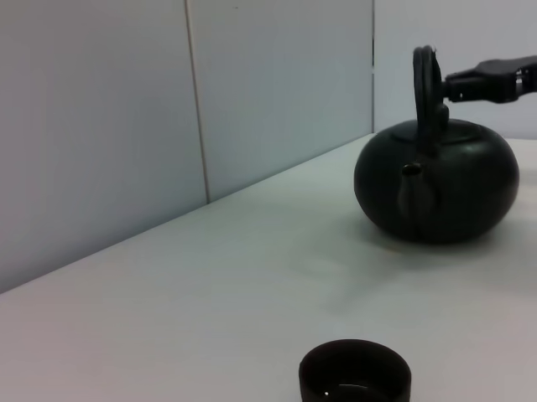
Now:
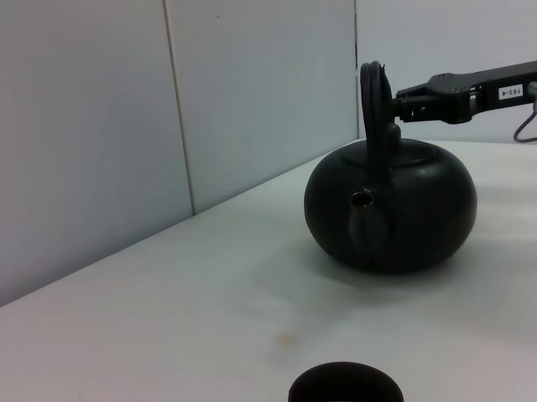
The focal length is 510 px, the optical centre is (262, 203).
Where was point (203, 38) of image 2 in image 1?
[223, 28]
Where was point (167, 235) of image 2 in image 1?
[183, 221]
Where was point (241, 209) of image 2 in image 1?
[255, 198]
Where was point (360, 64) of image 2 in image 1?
[377, 60]
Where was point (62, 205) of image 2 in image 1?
[83, 187]
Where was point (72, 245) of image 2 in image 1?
[92, 226]
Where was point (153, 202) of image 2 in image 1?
[170, 188]
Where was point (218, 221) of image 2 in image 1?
[233, 209]
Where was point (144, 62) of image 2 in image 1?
[166, 50]
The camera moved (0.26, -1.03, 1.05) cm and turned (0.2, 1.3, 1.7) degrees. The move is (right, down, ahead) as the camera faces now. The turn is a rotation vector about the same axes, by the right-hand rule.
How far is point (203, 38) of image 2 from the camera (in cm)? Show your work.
Match in image 1: (223, 28)
Lens distortion: small
Corrected for the turn = (223, 28) rotated by (-0.2, -1.3, -1.7) degrees = (206, 31)
Parallax in y = 31 - 38 = -7 px, too small to triangulate
Depth by eye ≈ 54.2 cm
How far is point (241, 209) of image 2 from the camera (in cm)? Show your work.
Match in image 1: (255, 198)
Lens distortion: small
Corrected for the turn = (255, 198) rotated by (-0.2, -1.3, -1.7) degrees = (243, 200)
Parallax in y = 200 - 209 = -9 px, too small to triangulate
Depth by eye ≈ 57.7 cm
